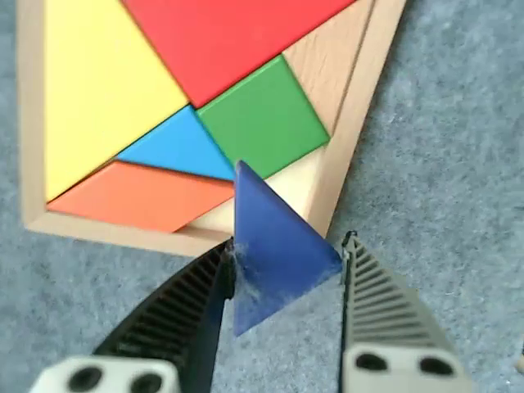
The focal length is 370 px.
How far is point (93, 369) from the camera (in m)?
0.073
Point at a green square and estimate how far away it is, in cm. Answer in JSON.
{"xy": [262, 115], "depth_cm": 13.2}
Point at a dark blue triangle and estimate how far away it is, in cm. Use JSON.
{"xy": [266, 222], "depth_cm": 11.4}
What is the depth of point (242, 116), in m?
0.132
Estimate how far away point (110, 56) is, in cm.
12.3
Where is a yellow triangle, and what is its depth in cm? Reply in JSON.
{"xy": [99, 91], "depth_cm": 12.7}
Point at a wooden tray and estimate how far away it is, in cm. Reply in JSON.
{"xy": [33, 164], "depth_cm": 13.8}
